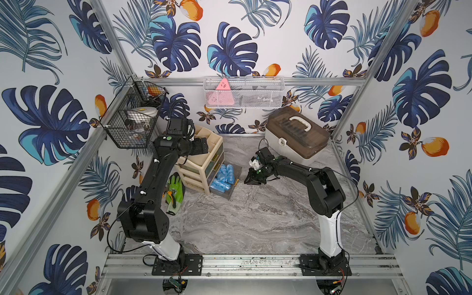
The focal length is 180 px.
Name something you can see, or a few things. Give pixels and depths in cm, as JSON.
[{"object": "pink triangle item", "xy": [223, 92], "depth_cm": 94.3}]
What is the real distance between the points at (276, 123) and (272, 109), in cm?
15.6
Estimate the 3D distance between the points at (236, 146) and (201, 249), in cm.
62.5
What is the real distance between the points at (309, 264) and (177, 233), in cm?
58.6
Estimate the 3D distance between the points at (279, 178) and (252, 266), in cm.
38.7
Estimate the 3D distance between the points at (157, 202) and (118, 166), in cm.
53.0
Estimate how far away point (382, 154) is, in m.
0.855
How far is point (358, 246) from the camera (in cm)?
81.1
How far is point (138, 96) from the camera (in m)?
0.975
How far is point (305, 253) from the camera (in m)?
0.797
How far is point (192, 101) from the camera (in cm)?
108.5
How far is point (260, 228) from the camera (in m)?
0.862
